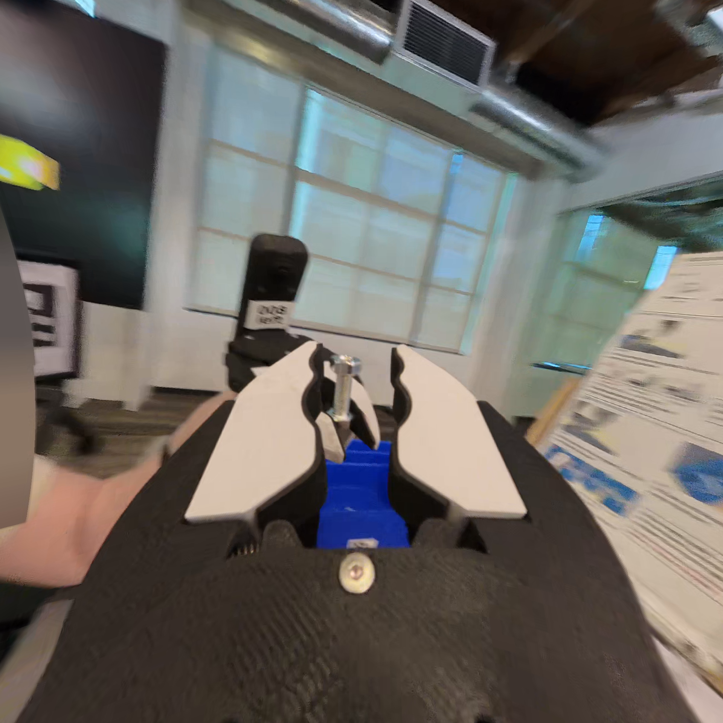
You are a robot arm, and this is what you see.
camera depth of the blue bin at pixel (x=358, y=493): 2.0 feet
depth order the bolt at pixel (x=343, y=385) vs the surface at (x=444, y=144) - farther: the surface at (x=444, y=144)
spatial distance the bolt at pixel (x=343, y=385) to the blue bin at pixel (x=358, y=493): 1.7 feet
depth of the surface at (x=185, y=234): 8.1 feet
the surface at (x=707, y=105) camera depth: 6.9 feet
